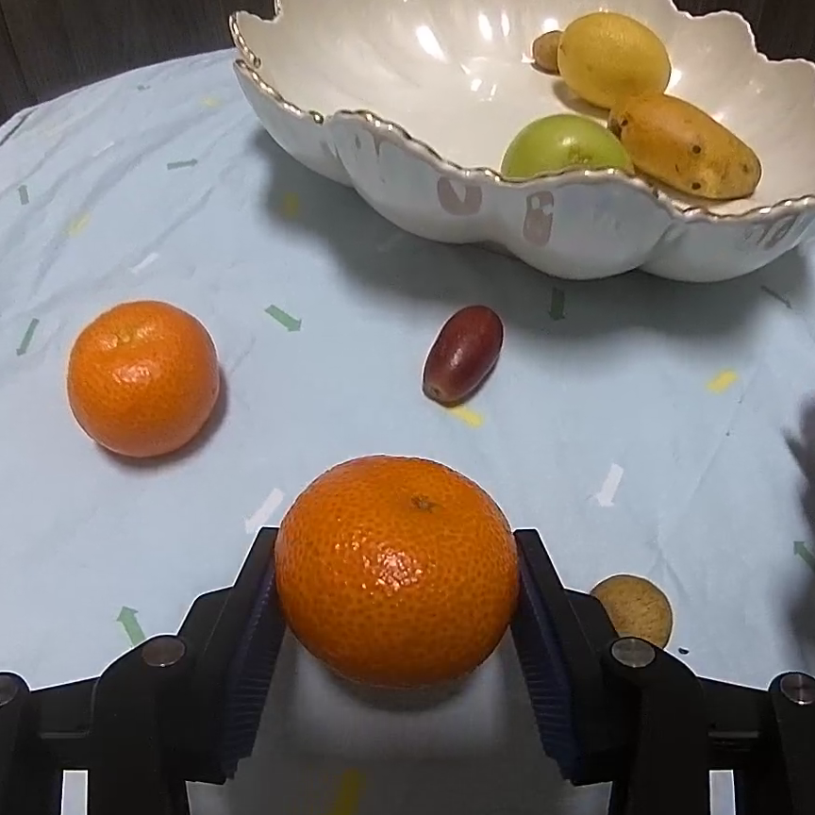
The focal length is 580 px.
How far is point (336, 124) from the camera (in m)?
0.144
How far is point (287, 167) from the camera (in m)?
0.243
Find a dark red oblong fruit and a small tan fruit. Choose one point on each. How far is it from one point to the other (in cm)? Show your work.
Dark red oblong fruit: pixel (463, 355), depth ≈ 16.6 cm
Small tan fruit: pixel (636, 609), depth ≈ 11.7 cm
Gap across the image ≈ 6.9 cm
Depth gap = 16.6 − 11.7 = 4.9 cm
Straight-line distance = √(gap across the image² + depth gap²) = √(6.9² + 4.9²) = 8.5 cm
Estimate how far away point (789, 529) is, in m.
0.143
